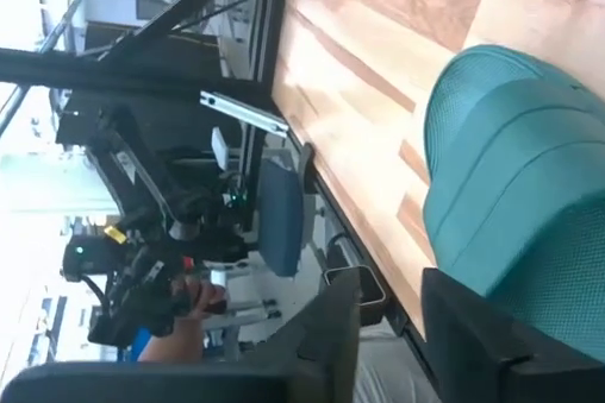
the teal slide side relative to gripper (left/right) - right
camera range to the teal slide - 12.5 centimeters
